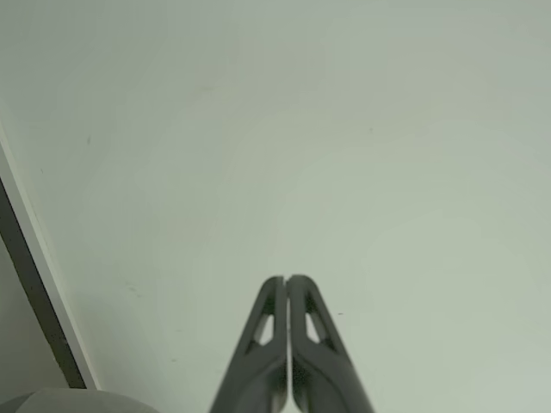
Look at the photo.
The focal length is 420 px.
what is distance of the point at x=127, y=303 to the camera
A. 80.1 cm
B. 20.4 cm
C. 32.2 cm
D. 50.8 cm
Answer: A. 80.1 cm
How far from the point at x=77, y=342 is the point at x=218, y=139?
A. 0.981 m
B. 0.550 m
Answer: B. 0.550 m
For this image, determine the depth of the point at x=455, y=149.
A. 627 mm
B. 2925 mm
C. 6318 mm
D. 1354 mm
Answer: A. 627 mm
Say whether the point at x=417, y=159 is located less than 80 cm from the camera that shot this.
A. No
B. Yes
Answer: B. Yes
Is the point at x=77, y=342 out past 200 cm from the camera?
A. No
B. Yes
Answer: A. No
